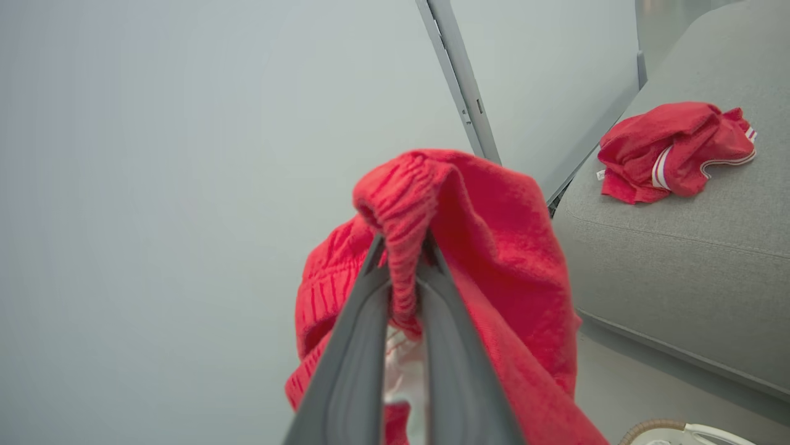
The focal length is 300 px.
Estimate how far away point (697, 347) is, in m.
0.443
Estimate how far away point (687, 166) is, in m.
0.392
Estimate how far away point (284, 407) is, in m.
0.586
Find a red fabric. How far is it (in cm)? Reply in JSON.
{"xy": [706, 135], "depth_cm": 36.8}
